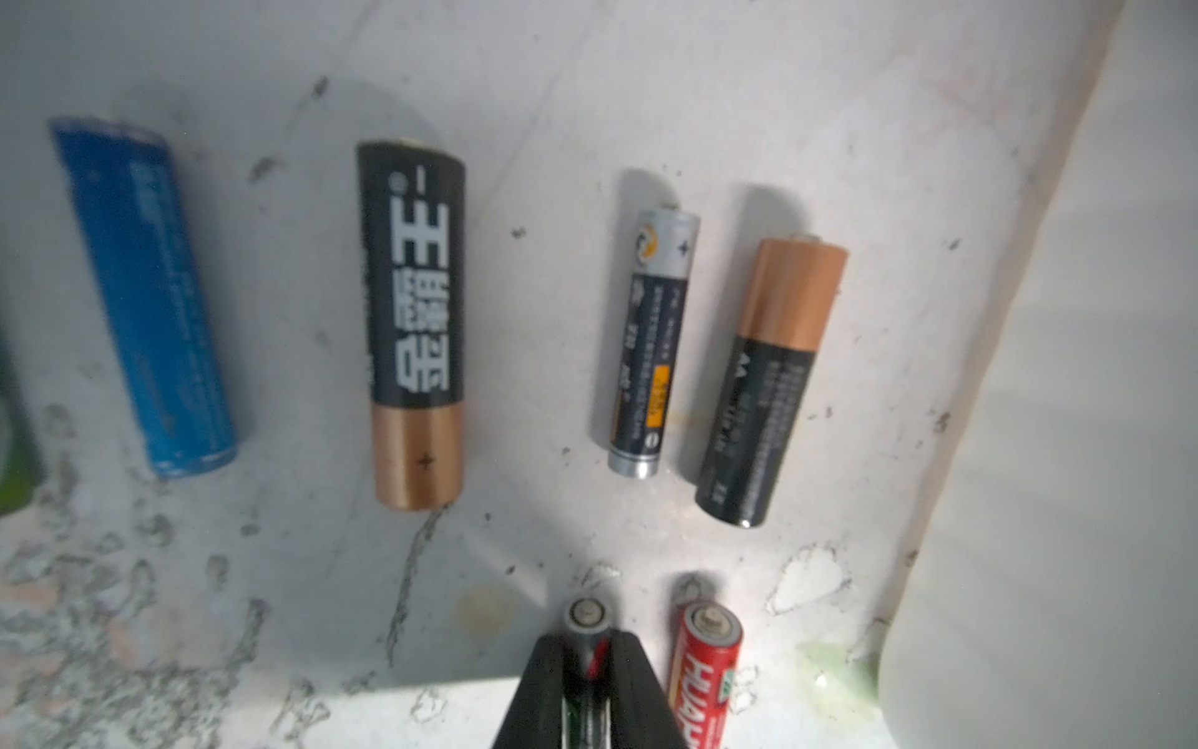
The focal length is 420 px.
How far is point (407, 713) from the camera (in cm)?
9.3
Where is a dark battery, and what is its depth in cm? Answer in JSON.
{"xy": [586, 616], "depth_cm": 8.8}
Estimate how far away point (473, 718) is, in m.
0.096
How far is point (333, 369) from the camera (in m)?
0.069
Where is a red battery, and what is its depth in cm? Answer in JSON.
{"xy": [707, 675], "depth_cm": 9.1}
